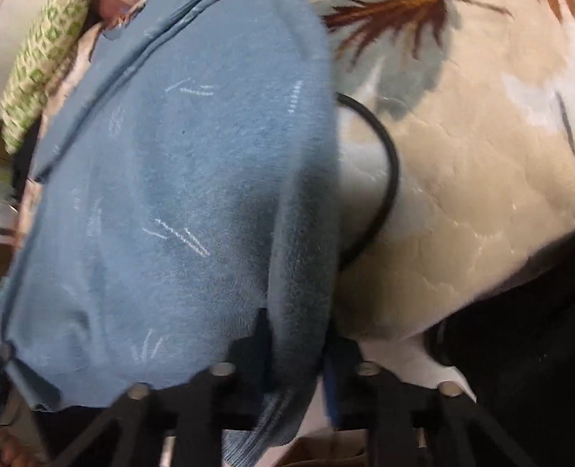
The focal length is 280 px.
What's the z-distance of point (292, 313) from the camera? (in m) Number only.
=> 0.099
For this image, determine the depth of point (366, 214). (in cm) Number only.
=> 11.6
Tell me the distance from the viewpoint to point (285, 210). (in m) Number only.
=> 0.107
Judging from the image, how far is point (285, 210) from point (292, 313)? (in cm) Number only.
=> 3.9
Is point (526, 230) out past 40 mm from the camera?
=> Yes.
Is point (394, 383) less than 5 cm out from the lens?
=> No.
